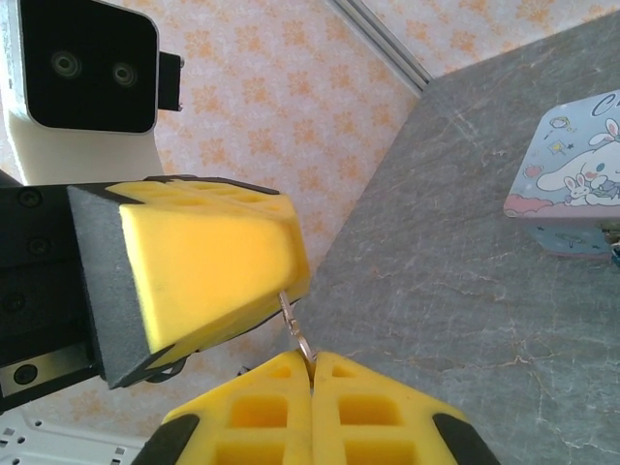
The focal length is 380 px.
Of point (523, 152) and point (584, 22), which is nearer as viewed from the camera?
point (523, 152)

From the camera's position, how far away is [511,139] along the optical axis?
0.51 m

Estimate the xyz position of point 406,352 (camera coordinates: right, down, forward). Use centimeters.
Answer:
(11.0, 14.6, 45.0)

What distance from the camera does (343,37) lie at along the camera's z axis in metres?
0.78

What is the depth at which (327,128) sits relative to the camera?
2.578 ft

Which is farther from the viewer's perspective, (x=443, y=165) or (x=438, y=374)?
(x=443, y=165)

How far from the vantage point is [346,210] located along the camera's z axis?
82.2 cm

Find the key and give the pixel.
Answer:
(294,325)

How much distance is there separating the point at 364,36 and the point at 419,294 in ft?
1.89

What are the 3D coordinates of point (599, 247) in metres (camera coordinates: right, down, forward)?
(0.238, 0.015, 0.313)

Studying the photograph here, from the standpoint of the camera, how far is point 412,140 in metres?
0.72

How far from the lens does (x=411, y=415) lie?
0.210 feet

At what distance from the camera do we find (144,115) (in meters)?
0.14

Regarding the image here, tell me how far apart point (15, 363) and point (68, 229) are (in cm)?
4.3

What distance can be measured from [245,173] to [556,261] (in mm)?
534

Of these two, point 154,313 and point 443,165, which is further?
point 443,165

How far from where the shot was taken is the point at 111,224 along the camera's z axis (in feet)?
0.29

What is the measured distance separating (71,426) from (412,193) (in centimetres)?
54.7
